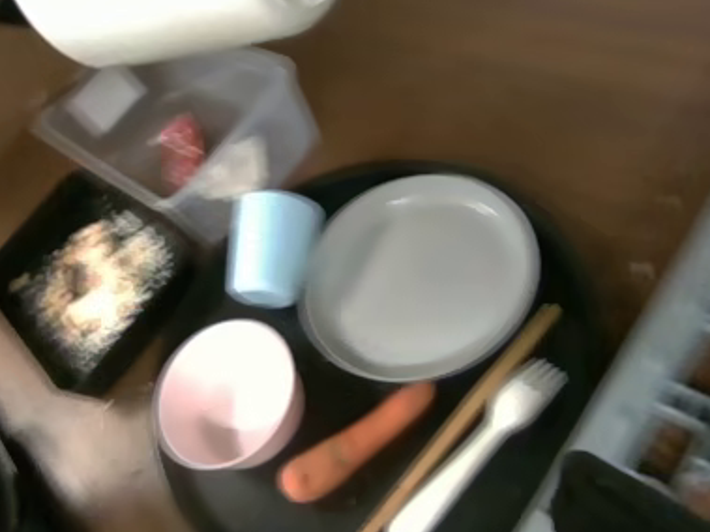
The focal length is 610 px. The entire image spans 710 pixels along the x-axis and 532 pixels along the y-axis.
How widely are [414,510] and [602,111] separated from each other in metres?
0.36

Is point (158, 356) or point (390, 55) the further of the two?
point (390, 55)

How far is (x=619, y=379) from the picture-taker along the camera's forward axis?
325mm

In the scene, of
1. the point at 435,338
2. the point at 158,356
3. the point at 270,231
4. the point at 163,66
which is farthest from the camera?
the point at 163,66

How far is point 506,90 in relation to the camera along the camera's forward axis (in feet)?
1.92

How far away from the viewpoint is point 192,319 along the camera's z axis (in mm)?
571

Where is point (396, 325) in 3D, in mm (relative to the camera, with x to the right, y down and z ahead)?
(31, 47, 493)

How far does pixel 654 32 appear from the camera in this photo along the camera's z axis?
0.56 meters

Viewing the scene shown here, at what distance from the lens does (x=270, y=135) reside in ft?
1.95

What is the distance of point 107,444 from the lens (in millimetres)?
537

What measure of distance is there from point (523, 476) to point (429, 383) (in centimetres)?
8.4

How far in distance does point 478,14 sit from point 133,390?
1.710ft

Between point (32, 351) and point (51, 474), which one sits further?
point (32, 351)

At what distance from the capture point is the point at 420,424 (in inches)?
17.59

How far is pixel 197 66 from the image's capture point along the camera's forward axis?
2.329 feet

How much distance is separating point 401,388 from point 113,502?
0.27 meters

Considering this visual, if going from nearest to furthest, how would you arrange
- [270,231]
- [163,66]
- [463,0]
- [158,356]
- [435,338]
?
1. [435,338]
2. [270,231]
3. [158,356]
4. [463,0]
5. [163,66]

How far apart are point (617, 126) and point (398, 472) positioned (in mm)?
329

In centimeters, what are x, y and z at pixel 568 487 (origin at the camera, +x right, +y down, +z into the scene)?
(3.1, 3.3, 9.6)

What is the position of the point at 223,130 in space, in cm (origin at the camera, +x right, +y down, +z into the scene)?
(-15.7, -16.2, 71.1)

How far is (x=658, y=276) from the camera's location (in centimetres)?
44.9

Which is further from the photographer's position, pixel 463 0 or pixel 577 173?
pixel 463 0

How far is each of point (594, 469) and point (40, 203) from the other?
2.731 ft
